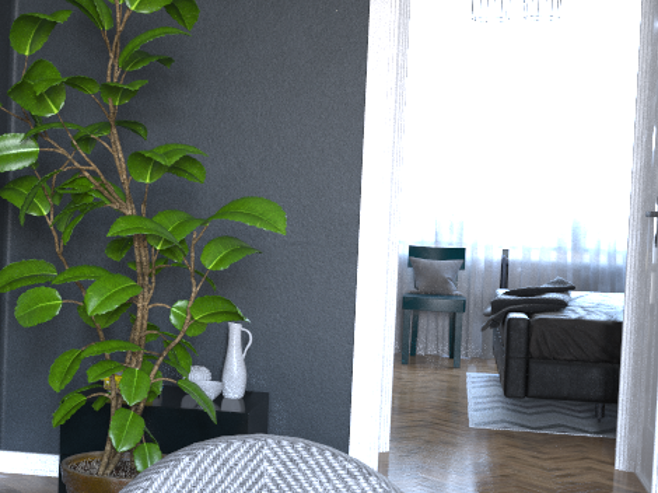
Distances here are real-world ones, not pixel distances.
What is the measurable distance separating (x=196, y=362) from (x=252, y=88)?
1.04m

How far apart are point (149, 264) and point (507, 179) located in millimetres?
6112

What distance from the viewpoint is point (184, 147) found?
3622 millimetres

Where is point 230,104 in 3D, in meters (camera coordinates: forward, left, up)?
(4.61, 0.37, 0.53)

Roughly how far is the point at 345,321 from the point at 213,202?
0.66m

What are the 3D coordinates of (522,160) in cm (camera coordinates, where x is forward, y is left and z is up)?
(900, -137, 61)

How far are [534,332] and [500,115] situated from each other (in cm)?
297

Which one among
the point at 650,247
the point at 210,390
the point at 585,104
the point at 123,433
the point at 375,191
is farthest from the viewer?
the point at 585,104

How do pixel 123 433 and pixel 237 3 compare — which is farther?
pixel 237 3

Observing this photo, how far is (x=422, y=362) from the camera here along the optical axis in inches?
343

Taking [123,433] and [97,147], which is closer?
[123,433]

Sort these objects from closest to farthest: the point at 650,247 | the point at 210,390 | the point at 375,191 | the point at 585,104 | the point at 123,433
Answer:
the point at 123,433, the point at 210,390, the point at 375,191, the point at 650,247, the point at 585,104

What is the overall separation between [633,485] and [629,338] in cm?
64

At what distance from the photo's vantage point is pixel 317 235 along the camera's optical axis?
4.59 meters

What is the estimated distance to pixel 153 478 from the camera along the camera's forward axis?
1.45 metres

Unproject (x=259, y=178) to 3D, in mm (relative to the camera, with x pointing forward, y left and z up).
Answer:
(4607, 259, 252)

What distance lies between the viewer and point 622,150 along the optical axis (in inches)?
350

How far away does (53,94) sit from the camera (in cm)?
346

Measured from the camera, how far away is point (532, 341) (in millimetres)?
6362

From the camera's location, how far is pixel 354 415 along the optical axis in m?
4.56

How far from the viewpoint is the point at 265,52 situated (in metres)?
4.59

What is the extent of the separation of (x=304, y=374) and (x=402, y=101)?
1.46 meters
